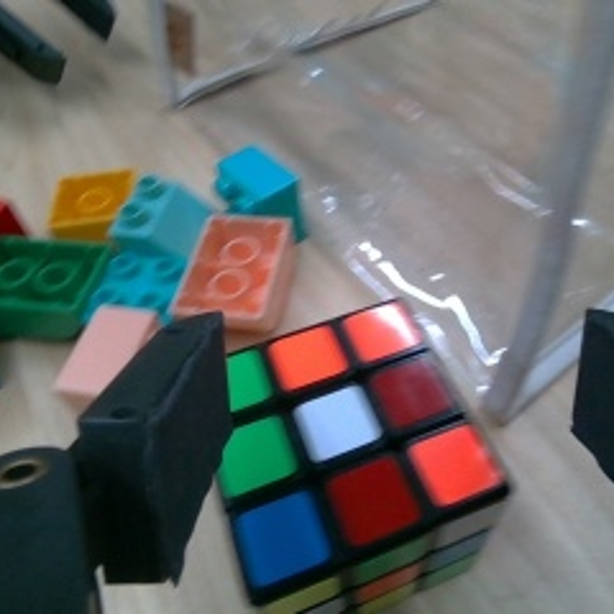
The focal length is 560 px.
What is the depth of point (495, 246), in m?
0.232
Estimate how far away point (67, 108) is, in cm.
31.0
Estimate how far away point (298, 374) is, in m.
0.135
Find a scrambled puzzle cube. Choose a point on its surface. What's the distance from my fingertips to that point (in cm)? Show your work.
Where the fingertips would meet: pixel (398, 339), depth ≈ 11.2 cm
Scrambled puzzle cube: pixel (364, 489), depth ≈ 11.7 cm
Ahead = object depth − fingertip depth = 11.7 − 11.2 = 0.5 cm
Right of the fingertips ≈ -0.7 cm
Down from the fingertips ≈ 3.2 cm
Straight-line distance = √(ahead² + right² + down²) = √(0.5² + (-0.7)² + 3.2²) = 3.3 cm
